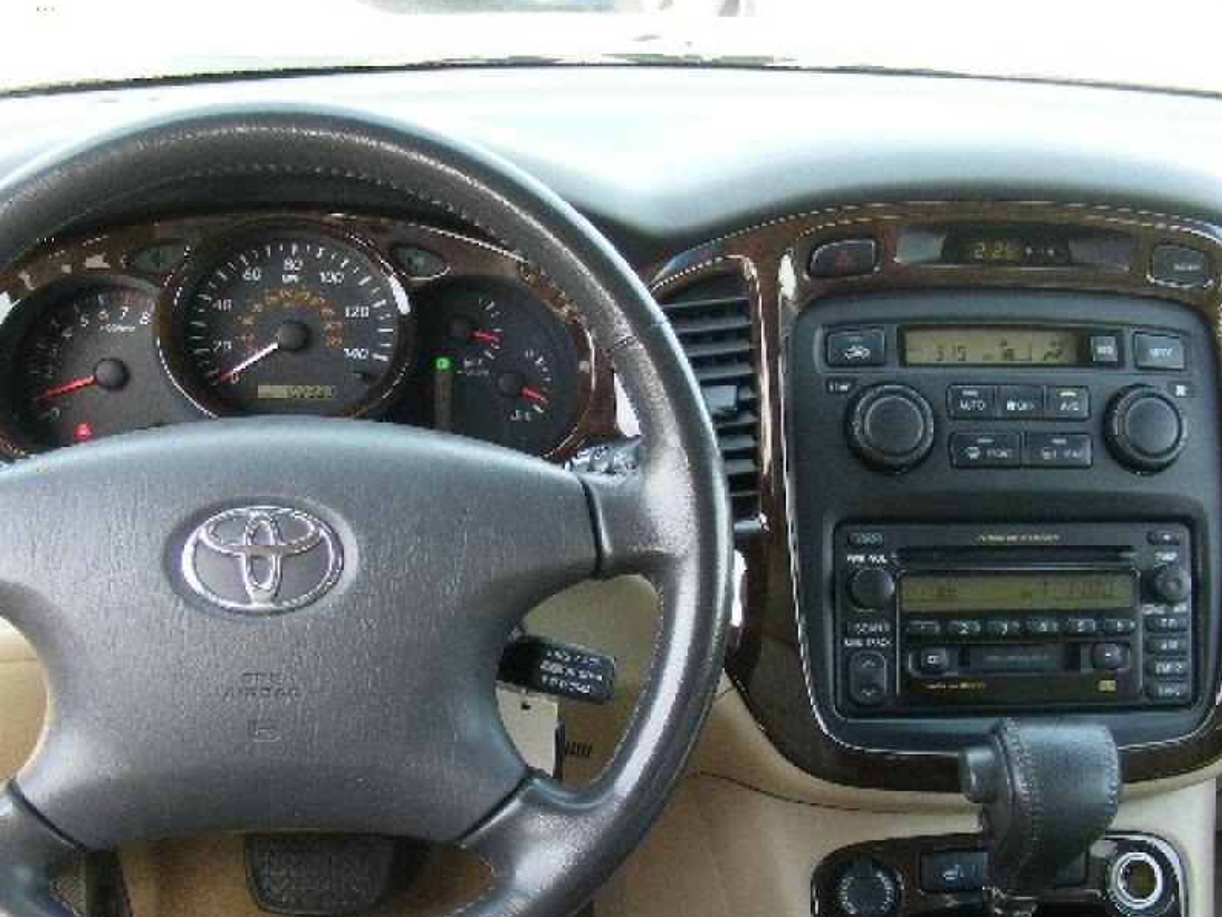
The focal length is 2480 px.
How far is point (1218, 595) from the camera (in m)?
1.35
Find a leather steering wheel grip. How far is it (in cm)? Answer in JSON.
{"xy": [11, 567], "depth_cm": 108.1}
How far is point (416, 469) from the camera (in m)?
1.09
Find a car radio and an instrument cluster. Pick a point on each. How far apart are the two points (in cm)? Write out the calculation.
Car radio: pixel (1013, 615), depth ~ 132.6 cm
Instrument cluster: pixel (274, 337), depth ~ 130.8 cm
Offset in the image plane ~ 42.0 cm
Depth offset = 132.6 - 130.8 = 1.8 cm
Straight-line distance = sqrt(offset in the image plane**2 + depth offset**2) = sqrt(42.0**2 + 1.8**2) = 42.0 cm
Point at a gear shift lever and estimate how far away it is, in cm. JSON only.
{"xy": [1035, 822], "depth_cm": 120.5}
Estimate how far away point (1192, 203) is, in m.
1.31
